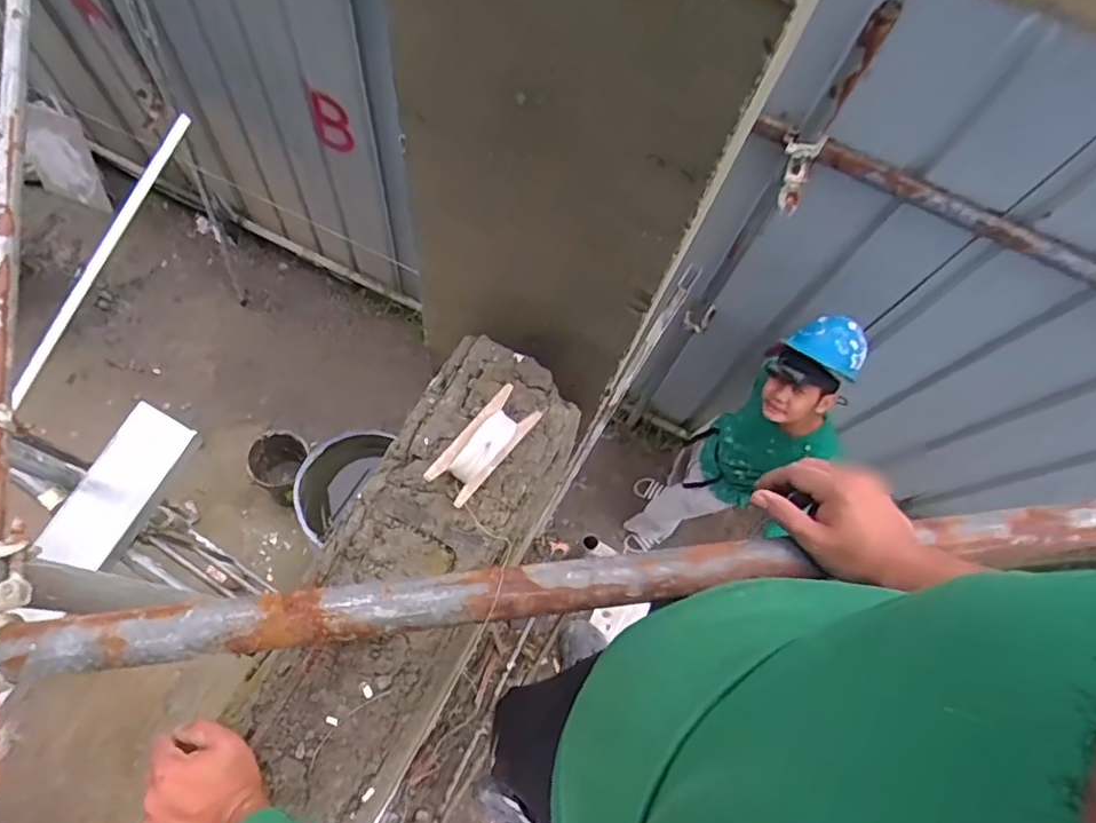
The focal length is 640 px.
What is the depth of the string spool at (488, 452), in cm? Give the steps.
Edge pixels: (512, 385), (426, 482)
Physical span ≈ 15.0 cm
Span in pixels = √((512 − 426)² + (482 − 385)²) = 130 px
Distance = focal length × physical span / span in pixels = 640 × 15.0 / 130 = 73.8 cm
